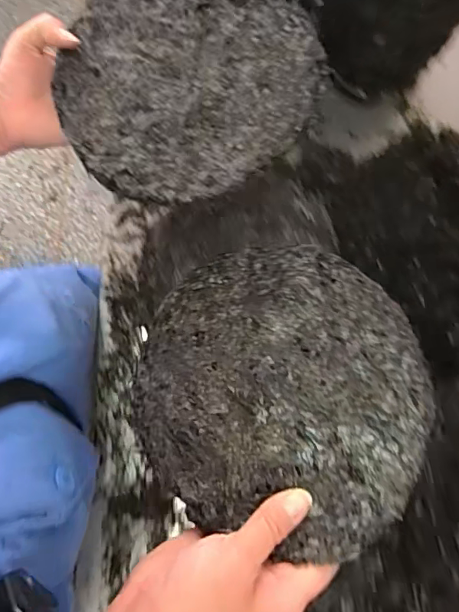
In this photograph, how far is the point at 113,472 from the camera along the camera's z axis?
0.570m

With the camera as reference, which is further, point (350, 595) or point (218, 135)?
point (350, 595)

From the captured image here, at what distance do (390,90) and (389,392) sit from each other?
1.737 ft

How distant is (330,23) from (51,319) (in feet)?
1.694

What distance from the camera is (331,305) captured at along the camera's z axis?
1.166 feet

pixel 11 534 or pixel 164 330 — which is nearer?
pixel 11 534

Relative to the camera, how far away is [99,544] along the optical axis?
564 millimetres

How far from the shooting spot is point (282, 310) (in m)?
0.359

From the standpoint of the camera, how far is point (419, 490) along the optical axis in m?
0.472

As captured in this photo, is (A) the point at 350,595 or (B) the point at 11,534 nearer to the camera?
(B) the point at 11,534

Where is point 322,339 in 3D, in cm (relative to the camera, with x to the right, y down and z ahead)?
(6.5, 1.8, 35.1)

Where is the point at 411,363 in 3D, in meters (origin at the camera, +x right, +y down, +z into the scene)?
(0.119, 0.032, 0.335)

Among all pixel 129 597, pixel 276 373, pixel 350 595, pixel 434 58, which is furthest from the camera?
pixel 434 58

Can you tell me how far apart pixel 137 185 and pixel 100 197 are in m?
1.202

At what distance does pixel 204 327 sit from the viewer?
0.362 meters

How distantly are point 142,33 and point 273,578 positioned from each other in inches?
14.50

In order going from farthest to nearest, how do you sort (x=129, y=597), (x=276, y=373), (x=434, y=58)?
(x=434, y=58)
(x=276, y=373)
(x=129, y=597)

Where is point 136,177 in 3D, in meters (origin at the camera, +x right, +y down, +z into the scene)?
(-0.067, -0.093, 0.317)

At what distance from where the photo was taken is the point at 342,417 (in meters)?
0.334

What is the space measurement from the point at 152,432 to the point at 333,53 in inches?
22.00

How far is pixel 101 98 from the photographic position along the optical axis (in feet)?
1.063

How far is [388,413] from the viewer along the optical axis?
33.1 centimetres
